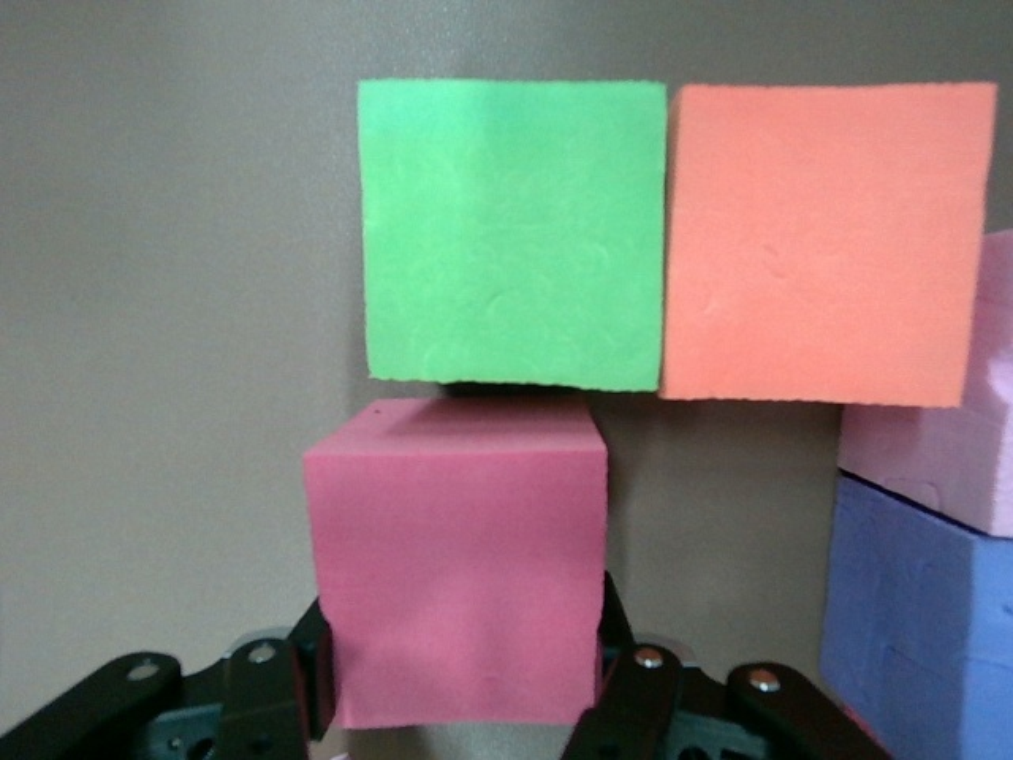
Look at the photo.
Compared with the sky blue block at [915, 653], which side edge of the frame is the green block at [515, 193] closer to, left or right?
Left.
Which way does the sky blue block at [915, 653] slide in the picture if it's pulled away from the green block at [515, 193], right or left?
Right.
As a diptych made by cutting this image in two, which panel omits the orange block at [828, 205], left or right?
Left.
